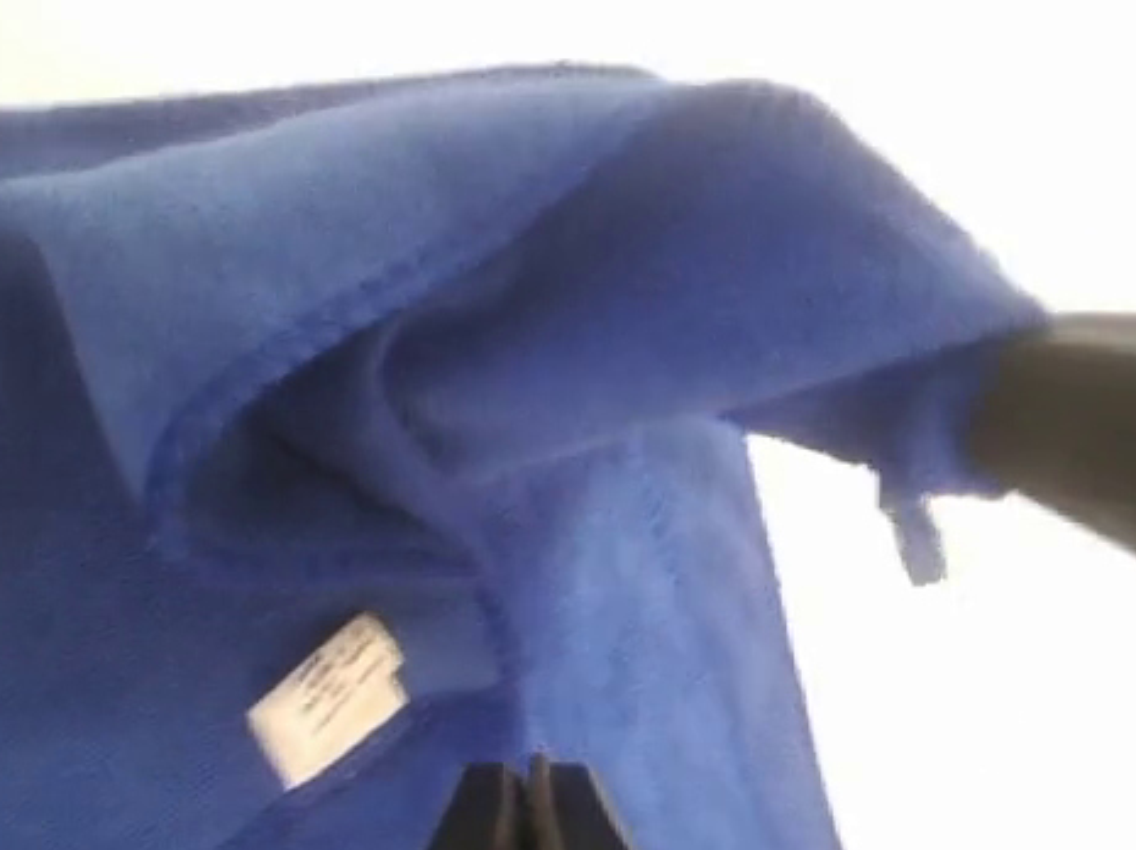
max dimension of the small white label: 1 inch
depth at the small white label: 8 inches
